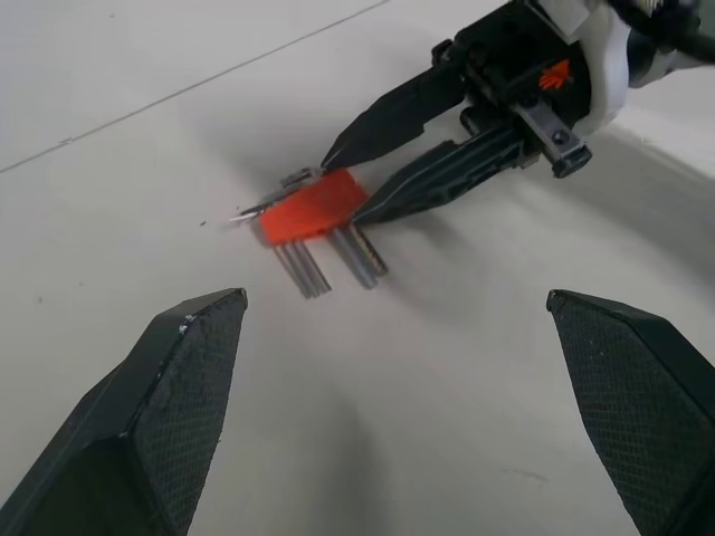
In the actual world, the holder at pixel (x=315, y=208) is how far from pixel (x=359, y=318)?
5.8cm
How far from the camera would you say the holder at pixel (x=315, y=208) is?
20.5cm
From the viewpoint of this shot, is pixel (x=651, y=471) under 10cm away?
yes
